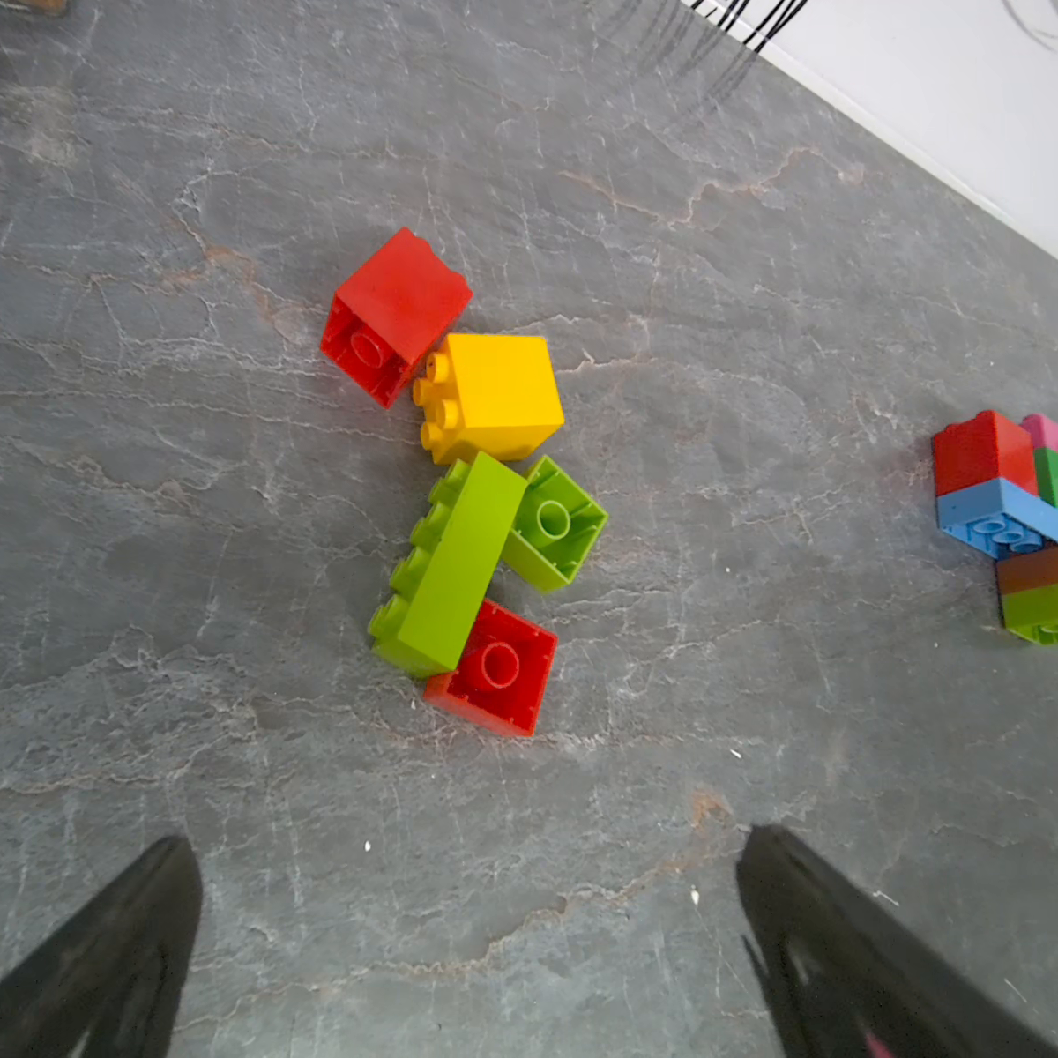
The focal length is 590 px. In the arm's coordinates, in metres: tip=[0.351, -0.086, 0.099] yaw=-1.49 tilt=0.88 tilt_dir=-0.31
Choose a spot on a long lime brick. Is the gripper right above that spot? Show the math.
Long lime brick: pixel (419, 626)
Going straight down, the gripper lands at: (334, 810)
Gap right in the image ≈ 0.014 m
Gap up in the image ≈ 0.047 m
Image right, in the arm's axes = (cos(yaw), sin(yaw)) = (cos(-1.49), sin(-1.49)) = (0.081, -0.997)
Image up, in the arm's axes = (-sin(yaw), cos(yaw)) = (0.997, 0.081)
Move = gap right * image right + gap up * image up = 0.014 * (0.081, -0.997) + 0.047 * (0.997, 0.081) = (0.048, -0.010) m
New position = tip + move = (0.351, -0.086) + (0.048, -0.010) = (0.399, -0.096) m
Length of the move = sqrt(0.048^2 + (-0.010)^2) = 0.049 m
Lined up (within 0.02 m)? 0.049 >= 0.02, so no
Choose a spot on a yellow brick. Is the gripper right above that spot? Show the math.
Yellow brick: pixel (489, 402)
Going straight down, the gripper lands at: (334, 810)
Gap right in the image ≈ 0.037 m
Gap up in the image ≈ 0.118 m
Image right, in the arm's axes = (cos(yaw), sin(yaw)) = (cos(-1.49), sin(-1.49)) = (0.081, -0.997)
Image up, in the arm's axes = (-sin(yaw), cos(yaw)) = (0.997, 0.081)
Move = gap right * image right + gap up * image up = 0.037 * (0.081, -0.997) + 0.118 * (0.997, 0.081) = (0.121, -0.027) m
New position = tip + move = (0.351, -0.086) + (0.121, -0.027) = (0.472, -0.113) m
Length of the move = sqrt(0.121^2 + (-0.027)^2) = 0.124 m
Lined up (within 0.02 m)? 0.124 >= 0.02, so no
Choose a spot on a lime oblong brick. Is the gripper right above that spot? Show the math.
Lime oblong brick: pixel (1054, 614)
Going straight down, the gripper lands at: (334, 810)
Gap right in the image ≈ 0.364 m
Gap up in the image ≈ 0.074 m
Image right, in the arm's axes = (cos(yaw), sin(yaw)) = (cos(-1.49), sin(-1.49)) = (0.081, -0.997)
Image up, in the arm's axes = (-sin(yaw), cos(yaw)) = (0.997, 0.081)
Move = gap right * image right + gap up * image up = 0.364 * (0.081, -0.997) + 0.074 * (0.997, 0.081) = (0.103, -0.357) m
New position = tip + move = (0.351, -0.086) + (0.103, -0.357) = (0.454, -0.443) m
Length of the move = sqrt(0.103^2 + (-0.357)^2) = 0.372 m
Lined up (within 0.02 m)? 0.372 >= 0.02, so no
